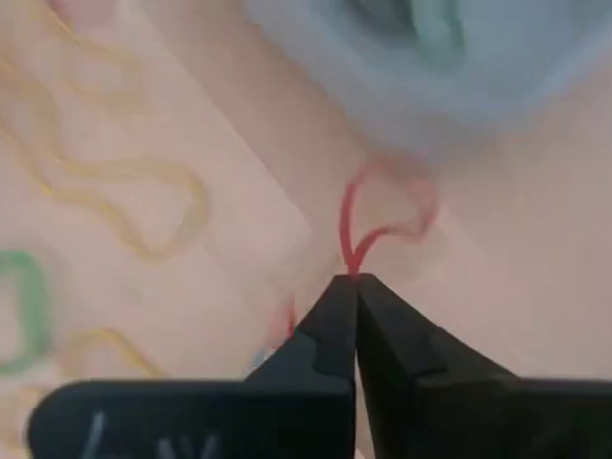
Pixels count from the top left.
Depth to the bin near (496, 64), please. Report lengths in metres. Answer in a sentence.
From the viewpoint of this photo, the bin near (496, 64) is 0.214 m away.
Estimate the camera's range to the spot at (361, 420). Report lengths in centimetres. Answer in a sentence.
The spot at (361, 420) lies at roughly 18.8 cm from the camera.
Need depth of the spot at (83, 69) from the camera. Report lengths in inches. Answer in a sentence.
Looking through the camera, the spot at (83, 69) is about 8.7 in away.
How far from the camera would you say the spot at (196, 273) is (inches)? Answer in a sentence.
From the lens, the spot at (196, 273) is about 7.9 in away.
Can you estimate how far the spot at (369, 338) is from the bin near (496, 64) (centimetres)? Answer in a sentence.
The spot at (369, 338) lies at a distance from the bin near (496, 64) of about 19.0 cm.
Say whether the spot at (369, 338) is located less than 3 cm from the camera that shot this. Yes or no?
No
